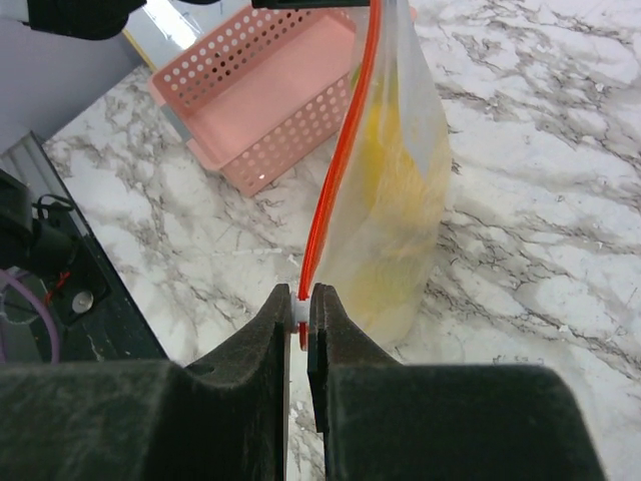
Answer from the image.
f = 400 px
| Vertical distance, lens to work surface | 39.4 centimeters |
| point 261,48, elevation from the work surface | 2.2 centimeters |
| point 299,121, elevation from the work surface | 6.3 centimeters |
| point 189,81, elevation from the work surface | 4.7 centimeters |
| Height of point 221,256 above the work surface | 0.0 centimeters |
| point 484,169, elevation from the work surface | 0.0 centimeters |
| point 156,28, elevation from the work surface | 7.8 centimeters |
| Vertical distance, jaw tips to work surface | 25.6 centimeters |
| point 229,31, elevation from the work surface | 7.1 centimeters |
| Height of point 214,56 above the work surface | 5.5 centimeters |
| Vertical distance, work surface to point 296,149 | 2.4 centimeters |
